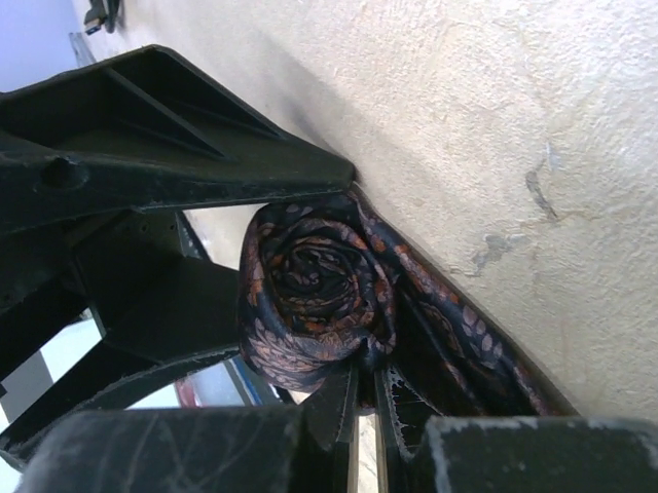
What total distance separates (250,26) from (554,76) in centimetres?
14.1

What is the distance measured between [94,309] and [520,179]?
161mm

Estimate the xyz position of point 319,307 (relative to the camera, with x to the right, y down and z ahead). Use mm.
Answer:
(-3, 18, 134)

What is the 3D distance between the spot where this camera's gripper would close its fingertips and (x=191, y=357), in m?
0.074

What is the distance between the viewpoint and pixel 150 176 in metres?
0.124

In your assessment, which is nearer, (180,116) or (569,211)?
(569,211)

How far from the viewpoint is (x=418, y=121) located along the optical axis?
0.385 feet

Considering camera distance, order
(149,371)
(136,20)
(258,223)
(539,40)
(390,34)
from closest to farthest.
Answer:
(539,40)
(390,34)
(258,223)
(149,371)
(136,20)

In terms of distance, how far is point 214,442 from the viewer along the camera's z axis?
3.3cm

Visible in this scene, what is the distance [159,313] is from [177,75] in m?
0.095

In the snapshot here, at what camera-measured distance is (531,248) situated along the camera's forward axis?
3.86 inches

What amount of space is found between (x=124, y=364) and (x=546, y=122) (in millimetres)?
165

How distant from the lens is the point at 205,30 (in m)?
0.233

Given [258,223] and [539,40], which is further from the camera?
[258,223]

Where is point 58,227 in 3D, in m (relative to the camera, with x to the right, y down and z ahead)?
(-0.088, -0.006, 0.154)

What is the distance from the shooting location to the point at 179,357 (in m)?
0.177

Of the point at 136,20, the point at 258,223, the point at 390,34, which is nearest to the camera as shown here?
the point at 390,34

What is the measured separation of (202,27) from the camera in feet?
0.772

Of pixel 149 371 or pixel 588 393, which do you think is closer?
pixel 588 393

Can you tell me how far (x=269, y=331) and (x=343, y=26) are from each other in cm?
9.3

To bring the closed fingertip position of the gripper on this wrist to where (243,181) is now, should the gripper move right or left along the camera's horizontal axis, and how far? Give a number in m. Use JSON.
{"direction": "left", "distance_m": 0.038}

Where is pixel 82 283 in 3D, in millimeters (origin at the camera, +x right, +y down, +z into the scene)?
(-89, 14, 171)

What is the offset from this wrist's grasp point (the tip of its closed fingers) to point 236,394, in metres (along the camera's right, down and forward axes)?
(-0.109, 0.118, 0.333)

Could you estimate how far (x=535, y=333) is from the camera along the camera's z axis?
4.12 inches

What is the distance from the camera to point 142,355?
0.177 metres

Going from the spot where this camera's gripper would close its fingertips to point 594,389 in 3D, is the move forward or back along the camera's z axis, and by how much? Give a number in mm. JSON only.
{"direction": "back", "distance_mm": 51}

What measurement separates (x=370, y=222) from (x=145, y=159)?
2.74 inches
